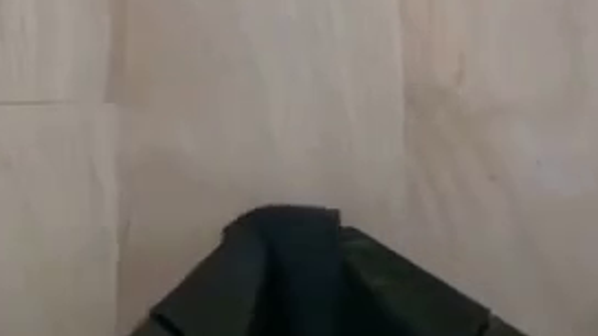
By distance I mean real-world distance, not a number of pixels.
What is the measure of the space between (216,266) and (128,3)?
53mm

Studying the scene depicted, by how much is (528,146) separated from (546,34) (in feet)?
0.063

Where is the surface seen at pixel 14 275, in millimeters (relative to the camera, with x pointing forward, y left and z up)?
(111, 46, -17)

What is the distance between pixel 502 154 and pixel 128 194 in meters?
0.061

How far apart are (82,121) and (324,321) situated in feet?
0.169

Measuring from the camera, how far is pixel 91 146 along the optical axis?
4.51 inches

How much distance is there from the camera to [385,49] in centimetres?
11.9

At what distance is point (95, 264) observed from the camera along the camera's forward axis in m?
0.112

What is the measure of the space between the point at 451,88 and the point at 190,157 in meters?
0.044

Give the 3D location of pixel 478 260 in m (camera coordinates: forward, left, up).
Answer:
(0.116, -0.028, -0.014)

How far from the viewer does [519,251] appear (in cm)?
11.6

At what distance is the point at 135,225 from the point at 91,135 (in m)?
0.017

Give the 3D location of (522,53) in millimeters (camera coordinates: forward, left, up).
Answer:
(120, -36, 19)

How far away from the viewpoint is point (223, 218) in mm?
114

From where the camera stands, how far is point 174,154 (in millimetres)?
115

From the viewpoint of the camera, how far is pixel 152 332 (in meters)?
0.070

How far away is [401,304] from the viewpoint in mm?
79

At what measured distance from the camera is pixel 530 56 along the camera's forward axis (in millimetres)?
120
